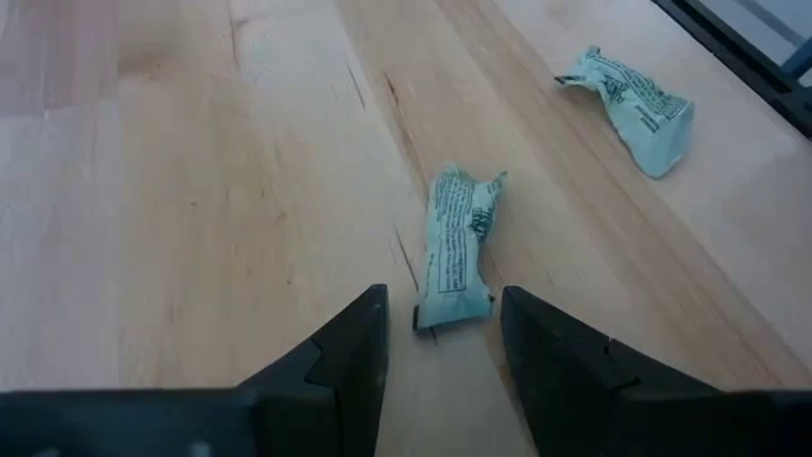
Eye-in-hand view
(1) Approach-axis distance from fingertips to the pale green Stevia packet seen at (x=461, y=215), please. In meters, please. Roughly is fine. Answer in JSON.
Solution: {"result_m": 0.01}
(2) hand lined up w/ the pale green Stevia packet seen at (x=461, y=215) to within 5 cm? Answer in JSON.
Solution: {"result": true}
